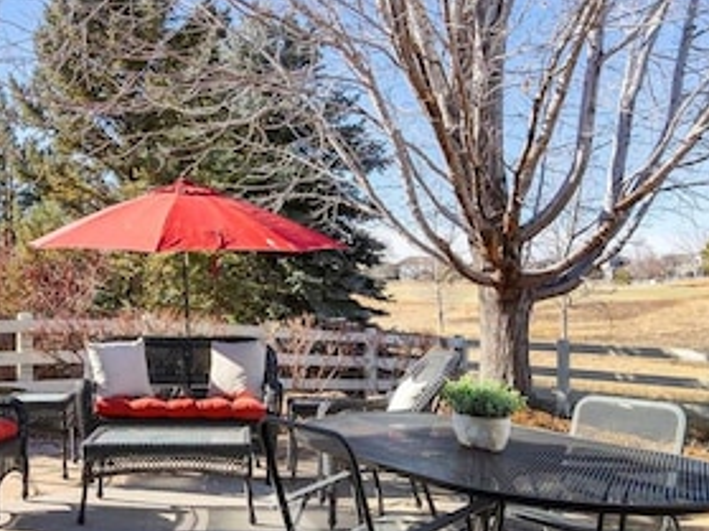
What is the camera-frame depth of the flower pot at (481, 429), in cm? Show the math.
Edges: (451, 426), (511, 432)
Physical span parallel to the image plane ~ 22.8 cm
Span in pixels = sqrt((511 - 451)**2 + (432 - 426)**2) = 60 px
Focal length ~ 780 px
Distance from the camera = focal length * physical span / span in pixels = 780 * 22.8 / 60 = 296.4 cm
